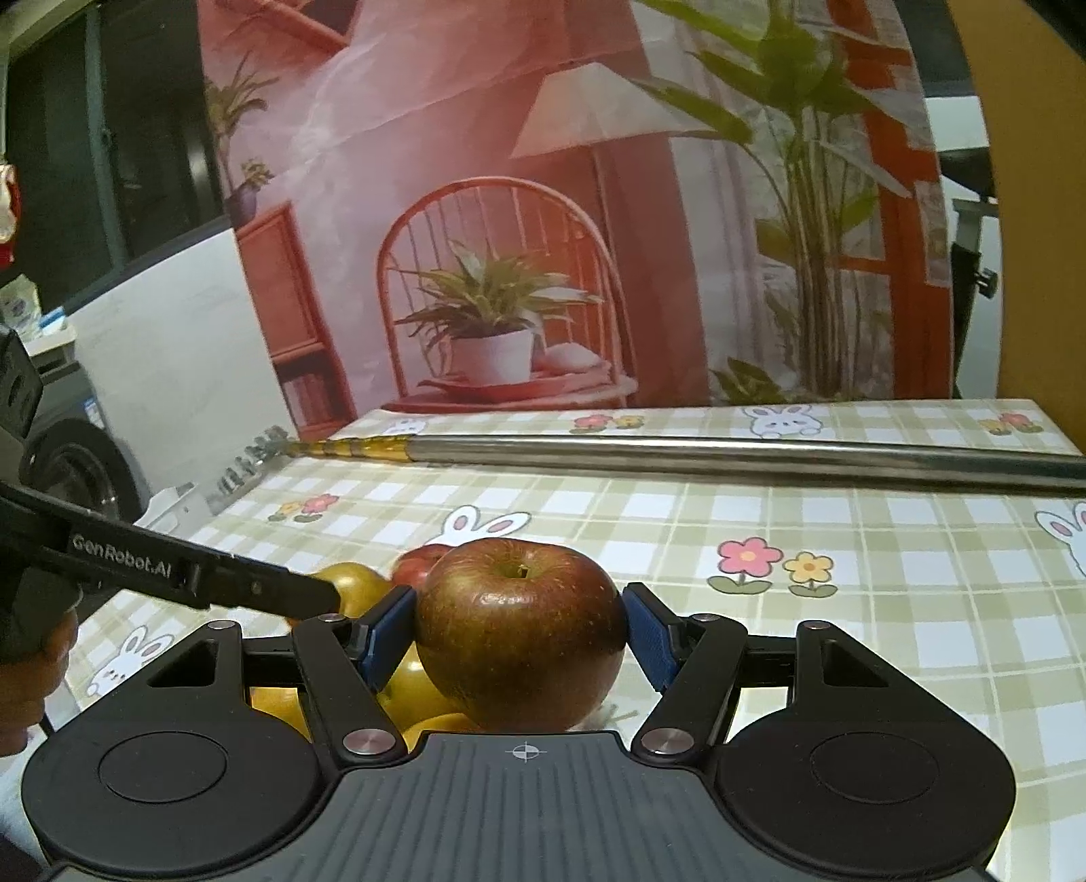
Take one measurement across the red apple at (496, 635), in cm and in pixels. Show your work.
True span ≈ 5.3 cm
Edge pixels: (416, 635), (626, 635)
Apparent span = 626 − 416 = 210 px
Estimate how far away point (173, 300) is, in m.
1.172
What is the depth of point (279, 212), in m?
0.784
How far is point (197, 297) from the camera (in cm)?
119.3
